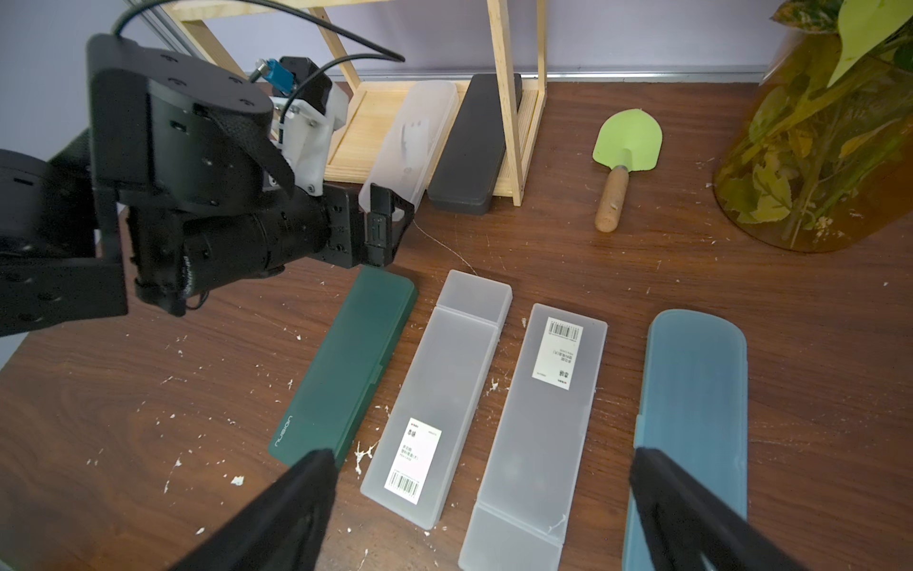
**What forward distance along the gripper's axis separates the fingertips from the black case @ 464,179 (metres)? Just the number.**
0.325

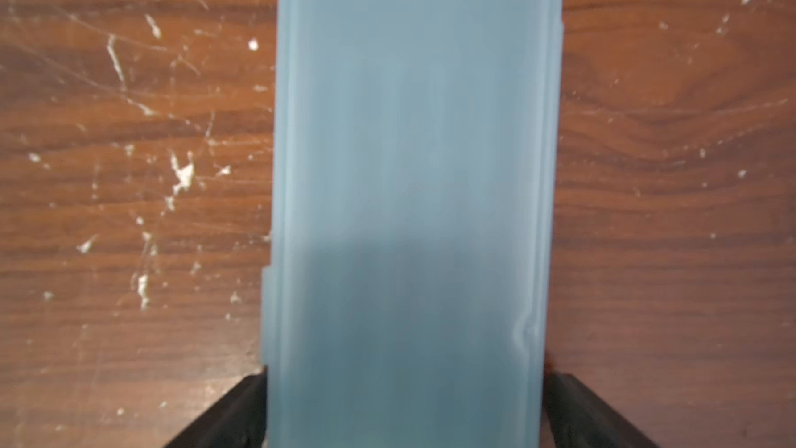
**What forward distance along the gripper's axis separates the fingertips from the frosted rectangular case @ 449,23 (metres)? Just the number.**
0.046

